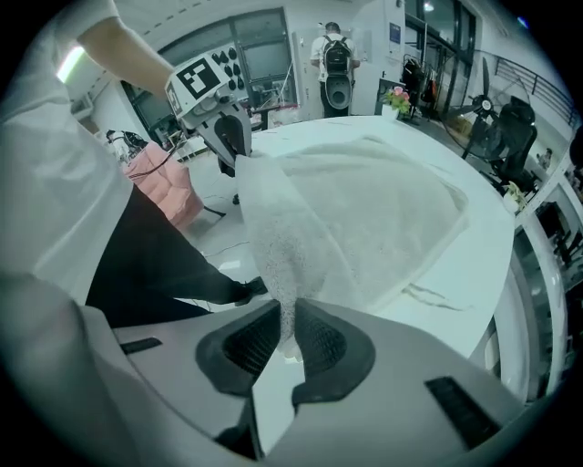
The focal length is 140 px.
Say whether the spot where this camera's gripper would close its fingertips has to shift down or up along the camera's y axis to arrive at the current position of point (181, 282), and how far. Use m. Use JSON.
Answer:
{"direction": "down", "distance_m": 0.098}

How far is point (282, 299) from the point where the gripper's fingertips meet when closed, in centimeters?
0.6

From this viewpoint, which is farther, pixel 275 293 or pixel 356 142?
pixel 356 142

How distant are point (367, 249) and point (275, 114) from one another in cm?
275.8

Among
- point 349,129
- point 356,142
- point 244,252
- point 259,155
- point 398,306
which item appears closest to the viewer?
point 398,306

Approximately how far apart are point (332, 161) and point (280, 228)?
0.652 feet

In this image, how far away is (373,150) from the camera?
0.277 meters

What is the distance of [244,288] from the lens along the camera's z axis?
78.9cm

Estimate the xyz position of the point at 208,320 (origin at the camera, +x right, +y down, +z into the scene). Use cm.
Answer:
(-4.6, 5.0, 6.3)

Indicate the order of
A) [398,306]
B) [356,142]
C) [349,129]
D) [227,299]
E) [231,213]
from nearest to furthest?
[398,306] → [356,142] → [349,129] → [227,299] → [231,213]

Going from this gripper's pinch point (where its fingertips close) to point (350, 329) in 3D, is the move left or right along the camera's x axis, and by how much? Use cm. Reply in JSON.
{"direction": "right", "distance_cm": 3.7}

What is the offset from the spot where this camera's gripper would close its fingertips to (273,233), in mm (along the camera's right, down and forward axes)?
(-10, -51, 32)

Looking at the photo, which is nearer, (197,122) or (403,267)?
(403,267)

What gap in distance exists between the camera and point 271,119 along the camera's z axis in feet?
6.635

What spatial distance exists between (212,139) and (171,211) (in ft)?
3.185

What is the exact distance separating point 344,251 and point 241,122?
0.917 feet

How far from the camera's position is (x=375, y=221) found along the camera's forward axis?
164 millimetres

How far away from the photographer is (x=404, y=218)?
162mm

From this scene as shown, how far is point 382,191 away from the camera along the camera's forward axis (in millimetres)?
195

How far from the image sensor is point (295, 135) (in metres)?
0.364

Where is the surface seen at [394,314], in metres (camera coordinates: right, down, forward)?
(0.101, 0.080, 0.102)

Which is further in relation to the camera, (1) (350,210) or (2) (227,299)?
(2) (227,299)

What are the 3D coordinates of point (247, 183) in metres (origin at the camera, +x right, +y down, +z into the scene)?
(-0.059, -0.065, 0.178)

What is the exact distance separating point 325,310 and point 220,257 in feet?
3.581

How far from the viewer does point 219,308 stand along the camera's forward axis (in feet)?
2.640

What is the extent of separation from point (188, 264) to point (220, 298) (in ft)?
0.953

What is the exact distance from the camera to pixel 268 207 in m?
0.153
